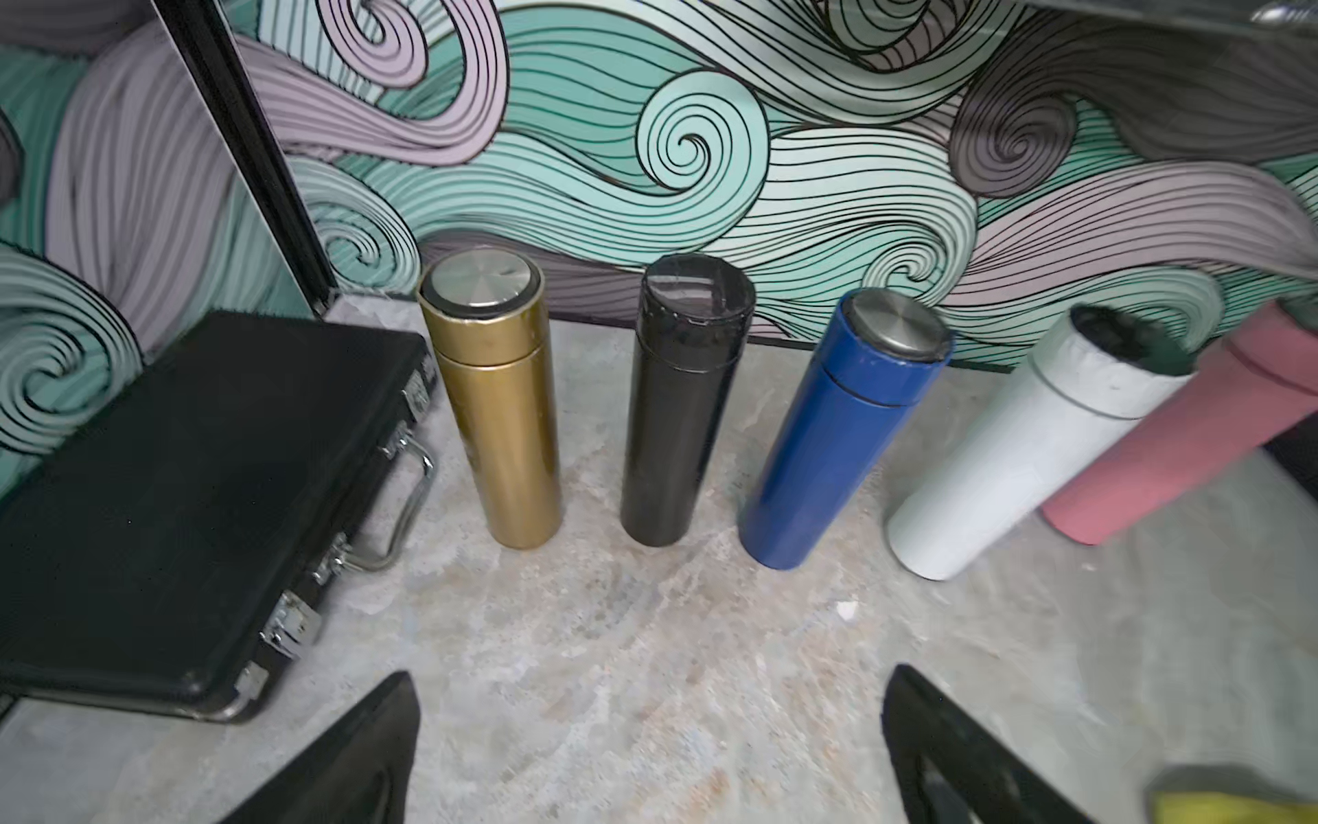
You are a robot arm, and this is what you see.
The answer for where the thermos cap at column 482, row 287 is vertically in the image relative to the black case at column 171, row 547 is up.
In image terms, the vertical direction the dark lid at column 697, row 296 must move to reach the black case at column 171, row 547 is down.
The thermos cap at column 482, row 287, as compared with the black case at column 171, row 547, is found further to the right in the image.
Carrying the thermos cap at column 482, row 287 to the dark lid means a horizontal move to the right in the frame.
